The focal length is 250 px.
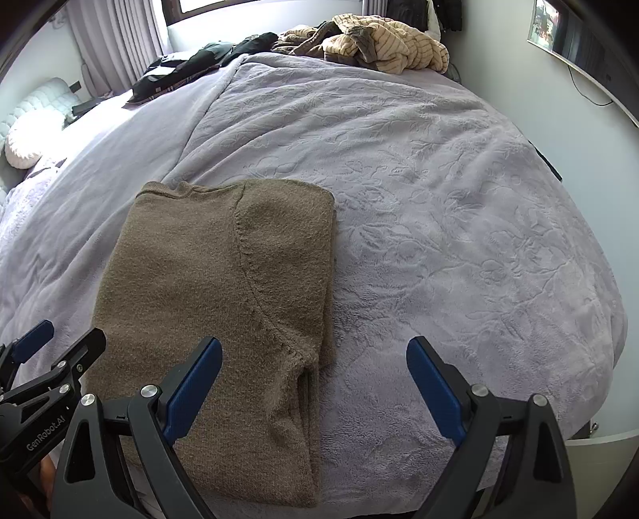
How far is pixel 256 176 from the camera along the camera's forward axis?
28.1 centimetres

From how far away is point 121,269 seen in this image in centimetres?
17.7

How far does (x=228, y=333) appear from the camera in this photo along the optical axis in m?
0.162

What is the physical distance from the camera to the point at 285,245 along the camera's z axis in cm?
20.2

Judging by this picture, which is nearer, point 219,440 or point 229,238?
point 219,440

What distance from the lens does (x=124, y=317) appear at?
0.156 metres

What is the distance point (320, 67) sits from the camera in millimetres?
470

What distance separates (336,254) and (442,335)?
0.376 feet

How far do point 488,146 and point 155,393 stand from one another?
471mm

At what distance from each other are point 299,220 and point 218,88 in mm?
556

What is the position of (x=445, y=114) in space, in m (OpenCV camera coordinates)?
(0.246, -0.295, 0.338)

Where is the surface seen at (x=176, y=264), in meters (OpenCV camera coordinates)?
(-0.121, -0.007, 0.192)

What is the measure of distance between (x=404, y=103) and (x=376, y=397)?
1.535 ft

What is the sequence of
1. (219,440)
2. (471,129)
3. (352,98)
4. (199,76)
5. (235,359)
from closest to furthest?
(219,440) < (235,359) < (471,129) < (352,98) < (199,76)

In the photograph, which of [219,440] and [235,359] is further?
[235,359]

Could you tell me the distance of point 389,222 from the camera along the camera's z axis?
0.234 m

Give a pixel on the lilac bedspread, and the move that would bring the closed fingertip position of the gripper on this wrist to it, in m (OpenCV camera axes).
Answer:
(439, 199), offset (0.143, -0.120, 0.116)

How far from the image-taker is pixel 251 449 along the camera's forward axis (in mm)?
115
